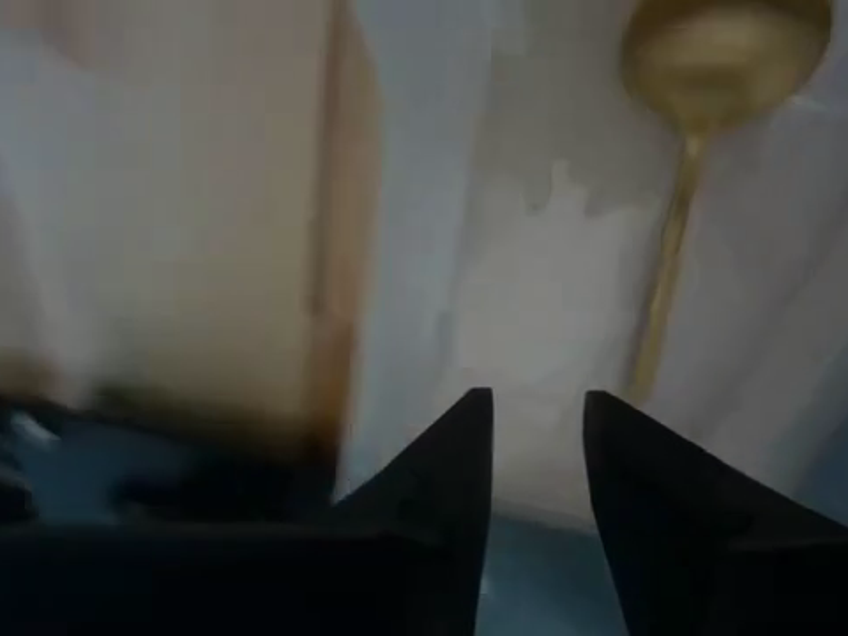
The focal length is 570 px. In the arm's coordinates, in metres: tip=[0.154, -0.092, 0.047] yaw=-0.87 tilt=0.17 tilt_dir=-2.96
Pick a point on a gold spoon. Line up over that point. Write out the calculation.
Gold spoon: pixel (721, 55)
Where the gripper would land: (549, 277)
Error right in the picture ~ 0.035 m
Error up in the picture ~ 0.061 m
Picture right, in the arm's axes = (cos(yaw), sin(yaw)) = (cos(-0.87), sin(-0.87)) = (0.645, -0.764)
Picture up, in the arm's axes = (-sin(yaw), cos(yaw)) = (0.764, 0.645)
Move = error right * picture right + error up * picture up = 0.035 * (0.645, -0.764) + 0.061 * (0.764, 0.645) = (0.069, 0.013) m
Goal = tip + move = (0.154, -0.092) + (0.069, 0.013) = (0.223, -0.079) m
Distance to move = sqrt(0.069**2 + 0.013**2) = 0.070 m
Lined up before moving (within 0.02 m)? 0.070 >= 0.02, so no
